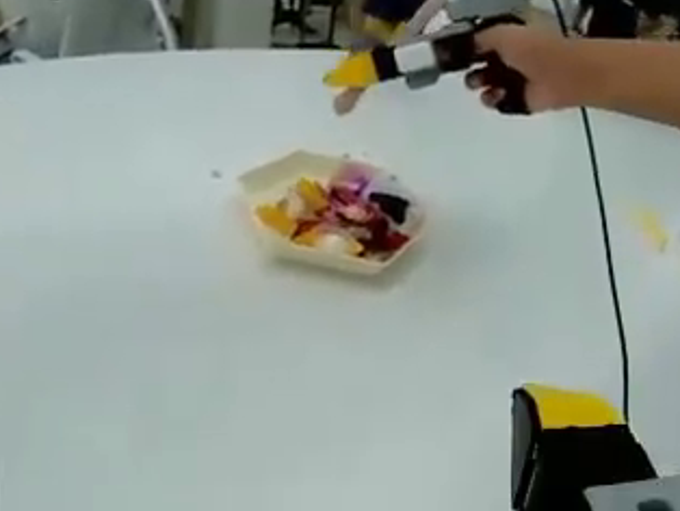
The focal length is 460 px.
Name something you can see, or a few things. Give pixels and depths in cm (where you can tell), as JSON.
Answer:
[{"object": "yellow scrap", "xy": [646, 221]}, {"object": "black cable", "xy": [609, 263]}, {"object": "white table", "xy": [102, 304], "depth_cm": 35.0}]

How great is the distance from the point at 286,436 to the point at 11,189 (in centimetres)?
41.9

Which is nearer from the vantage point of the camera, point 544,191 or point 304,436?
point 304,436

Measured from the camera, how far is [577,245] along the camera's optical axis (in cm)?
58.2

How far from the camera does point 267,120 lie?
0.708 metres

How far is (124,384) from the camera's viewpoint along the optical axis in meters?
0.300

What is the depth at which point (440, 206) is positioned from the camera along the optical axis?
0.592 metres

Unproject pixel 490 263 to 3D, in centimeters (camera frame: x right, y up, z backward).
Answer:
(17.5, -1.3, -51.3)

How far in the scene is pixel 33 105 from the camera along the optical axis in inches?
24.33

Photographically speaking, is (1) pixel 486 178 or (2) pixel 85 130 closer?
(2) pixel 85 130

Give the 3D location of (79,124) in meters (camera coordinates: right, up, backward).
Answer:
(-0.391, 0.192, -0.591)

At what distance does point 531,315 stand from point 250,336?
289mm

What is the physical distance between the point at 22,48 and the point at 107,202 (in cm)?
155.5

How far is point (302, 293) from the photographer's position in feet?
1.373

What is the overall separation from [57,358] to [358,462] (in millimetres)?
234

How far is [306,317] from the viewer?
1.302 feet

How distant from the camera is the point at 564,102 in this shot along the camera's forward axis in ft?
1.105

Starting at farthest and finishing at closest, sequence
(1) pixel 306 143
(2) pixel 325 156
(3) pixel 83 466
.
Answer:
(1) pixel 306 143 → (2) pixel 325 156 → (3) pixel 83 466
